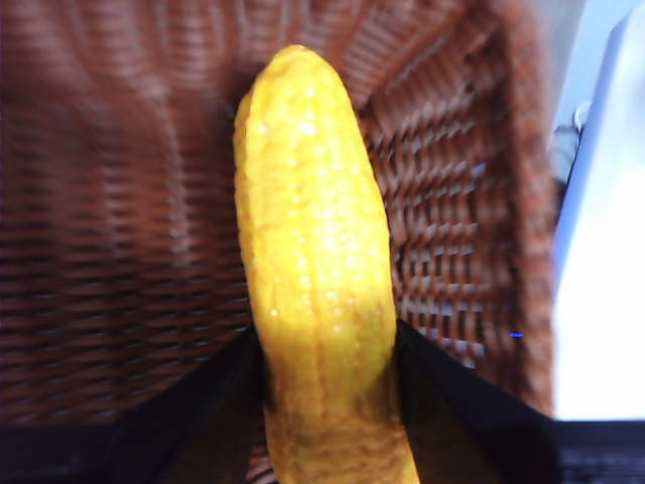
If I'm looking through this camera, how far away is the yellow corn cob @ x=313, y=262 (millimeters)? 107 mm
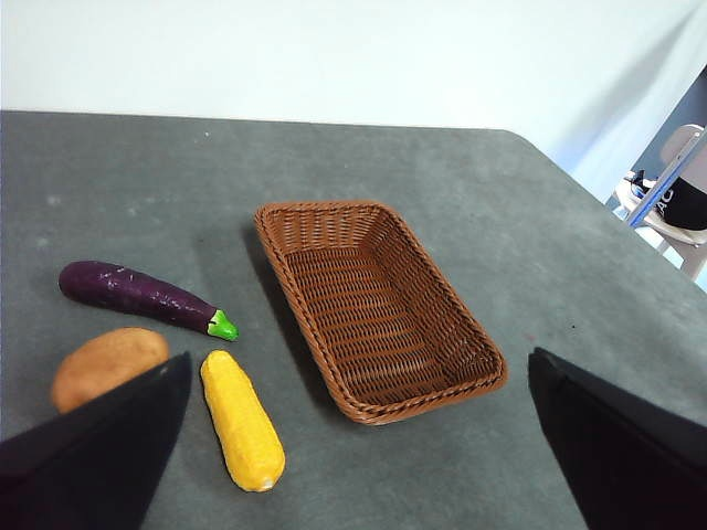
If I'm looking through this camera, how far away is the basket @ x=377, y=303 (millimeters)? 604 mm
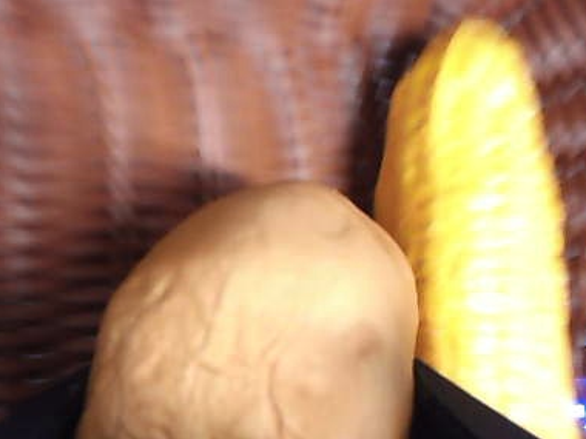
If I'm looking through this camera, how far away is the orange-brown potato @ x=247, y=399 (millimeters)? 90 mm
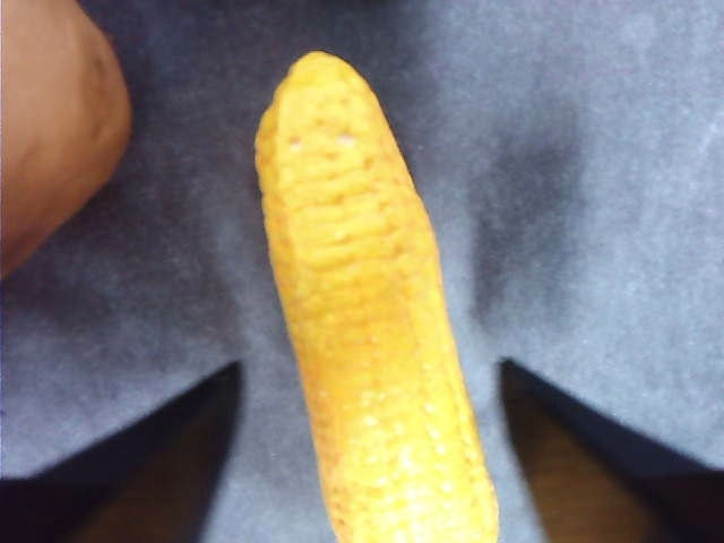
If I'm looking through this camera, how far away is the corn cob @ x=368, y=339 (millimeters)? 108 mm
